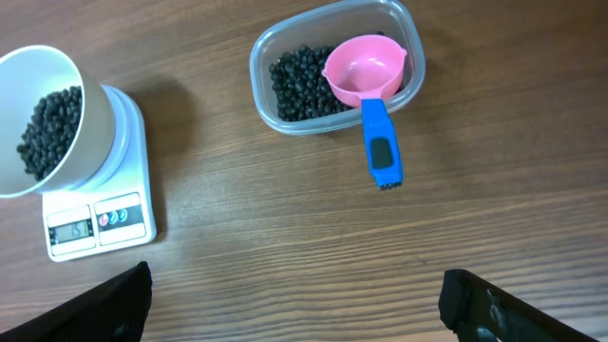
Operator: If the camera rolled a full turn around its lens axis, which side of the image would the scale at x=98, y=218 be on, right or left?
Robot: Left
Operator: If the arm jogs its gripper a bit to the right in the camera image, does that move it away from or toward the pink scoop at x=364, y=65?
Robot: Toward
